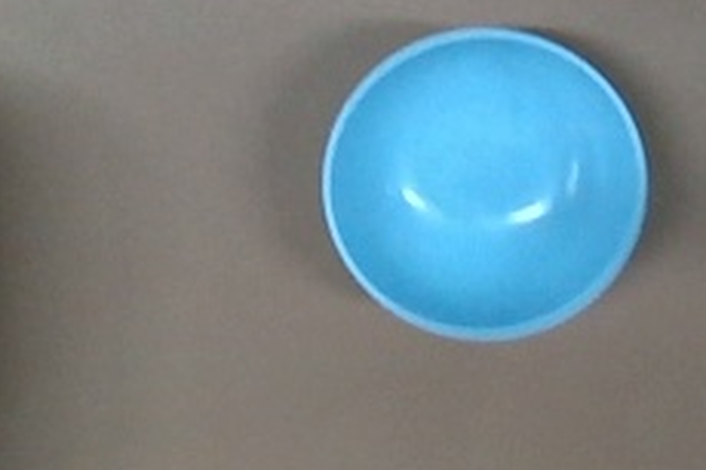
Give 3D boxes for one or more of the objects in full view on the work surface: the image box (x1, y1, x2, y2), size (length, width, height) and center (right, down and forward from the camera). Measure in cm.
blue bowl: [322, 28, 648, 341]; [13.7, 13.1, 3.9]; [5.8, -2.4, 53.1] cm

